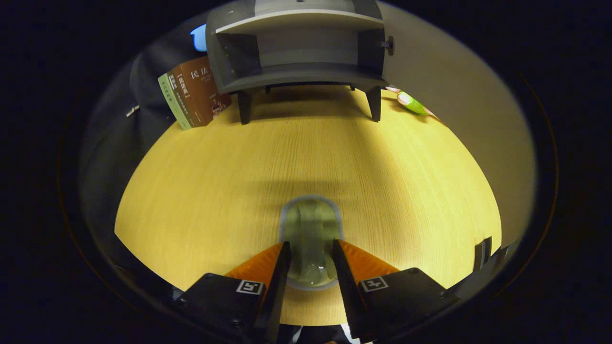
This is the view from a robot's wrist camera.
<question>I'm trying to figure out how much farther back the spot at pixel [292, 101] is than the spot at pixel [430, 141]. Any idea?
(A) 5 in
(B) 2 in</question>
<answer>A</answer>
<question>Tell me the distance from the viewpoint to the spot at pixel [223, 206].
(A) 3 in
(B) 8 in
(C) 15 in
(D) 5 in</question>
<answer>B</answer>
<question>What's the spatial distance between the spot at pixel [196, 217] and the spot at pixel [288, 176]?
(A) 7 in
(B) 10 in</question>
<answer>A</answer>
